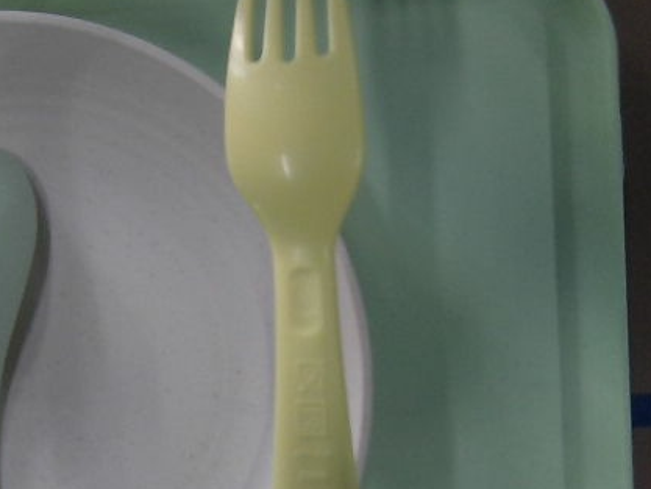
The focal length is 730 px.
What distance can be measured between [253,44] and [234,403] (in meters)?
0.101

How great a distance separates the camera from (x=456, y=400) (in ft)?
0.710

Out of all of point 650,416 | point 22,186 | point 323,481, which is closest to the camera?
point 323,481

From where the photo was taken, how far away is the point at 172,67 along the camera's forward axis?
187 millimetres

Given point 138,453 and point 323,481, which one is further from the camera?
point 138,453

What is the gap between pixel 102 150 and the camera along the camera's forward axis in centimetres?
20.6

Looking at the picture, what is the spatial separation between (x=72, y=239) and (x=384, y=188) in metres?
0.093

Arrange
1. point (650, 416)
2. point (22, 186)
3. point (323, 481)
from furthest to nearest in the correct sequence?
point (650, 416), point (22, 186), point (323, 481)

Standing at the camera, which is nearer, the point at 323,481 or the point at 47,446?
the point at 323,481

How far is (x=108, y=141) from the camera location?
0.674 feet

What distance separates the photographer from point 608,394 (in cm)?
21.7

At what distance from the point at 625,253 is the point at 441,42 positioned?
3.25 inches

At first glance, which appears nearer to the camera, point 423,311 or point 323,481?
point 323,481

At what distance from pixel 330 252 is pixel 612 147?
104 millimetres

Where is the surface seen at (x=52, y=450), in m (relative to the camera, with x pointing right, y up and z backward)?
(-0.080, -0.061, -0.205)

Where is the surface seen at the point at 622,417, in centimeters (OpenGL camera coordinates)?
(8.5, -5.0, -21.5)

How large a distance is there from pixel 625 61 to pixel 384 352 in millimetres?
110

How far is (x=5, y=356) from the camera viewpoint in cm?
19.7

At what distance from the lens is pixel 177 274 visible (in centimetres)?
20.8

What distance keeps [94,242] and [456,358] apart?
4.39 inches

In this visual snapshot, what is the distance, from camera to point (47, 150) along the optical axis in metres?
0.206

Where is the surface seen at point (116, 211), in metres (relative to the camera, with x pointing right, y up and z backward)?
(-0.061, 0.010, -0.207)

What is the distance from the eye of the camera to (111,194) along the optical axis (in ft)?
0.679
